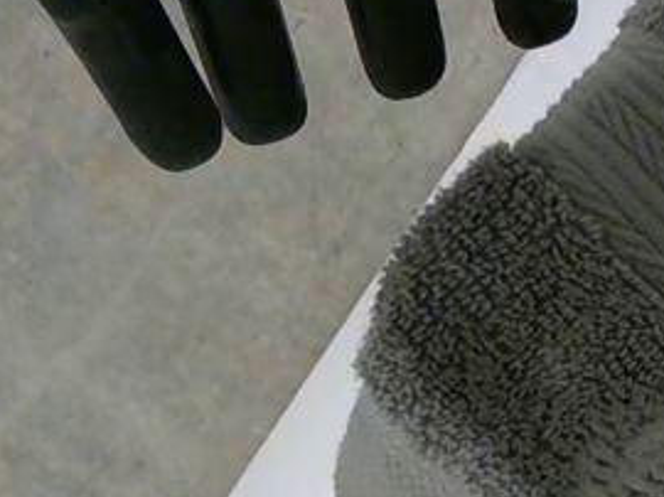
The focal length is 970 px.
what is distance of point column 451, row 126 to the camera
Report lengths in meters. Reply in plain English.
The range from the camera to point column 451, row 126 is 0.601 m.
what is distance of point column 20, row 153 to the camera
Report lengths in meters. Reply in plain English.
The range from the camera to point column 20, row 153 is 0.569 m.
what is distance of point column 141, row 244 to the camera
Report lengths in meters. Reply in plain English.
The range from the camera to point column 141, row 244 is 0.585 m.
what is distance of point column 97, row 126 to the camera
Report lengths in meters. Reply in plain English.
The range from the camera to point column 97, row 126 is 0.573 m.
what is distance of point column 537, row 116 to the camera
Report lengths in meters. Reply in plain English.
The range from the camera to point column 537, row 116 is 0.518 m.
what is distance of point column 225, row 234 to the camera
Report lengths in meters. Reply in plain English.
The range from the camera to point column 225, row 234 is 0.590 m.
